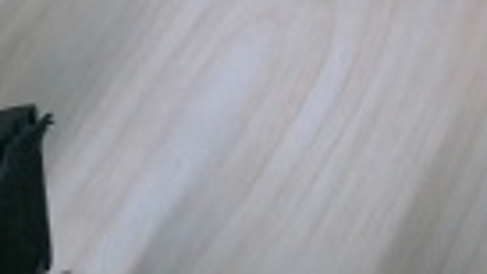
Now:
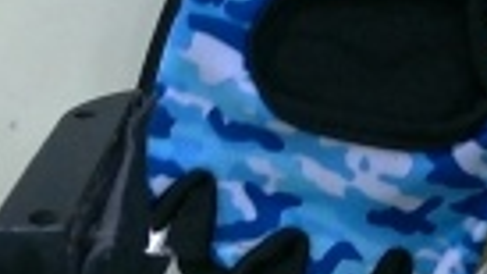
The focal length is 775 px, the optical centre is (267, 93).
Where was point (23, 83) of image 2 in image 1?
out of view
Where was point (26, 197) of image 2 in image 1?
on the gripper
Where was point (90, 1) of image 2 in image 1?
out of view
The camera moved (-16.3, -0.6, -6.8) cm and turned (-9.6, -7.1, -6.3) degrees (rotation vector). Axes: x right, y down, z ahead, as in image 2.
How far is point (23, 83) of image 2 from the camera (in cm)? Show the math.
Same point in image 1: out of view, so can't triangulate
Estimated depth: about 21.9 cm
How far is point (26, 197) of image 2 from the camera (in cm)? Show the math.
Same point in image 1: it moves with the camera, so can't triangulate
Estimated depth: about 7.7 cm
